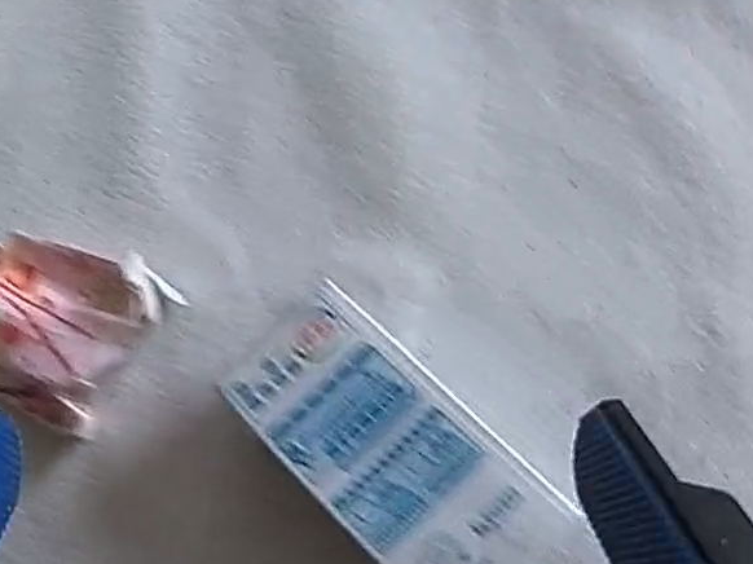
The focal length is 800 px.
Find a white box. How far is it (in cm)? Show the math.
Position in the image: (396, 449)
Opposite edges: (331, 515), (453, 396)
Span in pixels = √((453 - 331)² + (515 - 396)²) = 170 px
Actual span ≈ 5.0 cm
Depth = focal length · actual span / span in pixels = 800 · 5.0 / 170 = 23.5 cm
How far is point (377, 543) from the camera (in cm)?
21.1
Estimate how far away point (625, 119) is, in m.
0.30
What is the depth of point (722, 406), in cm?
24.2
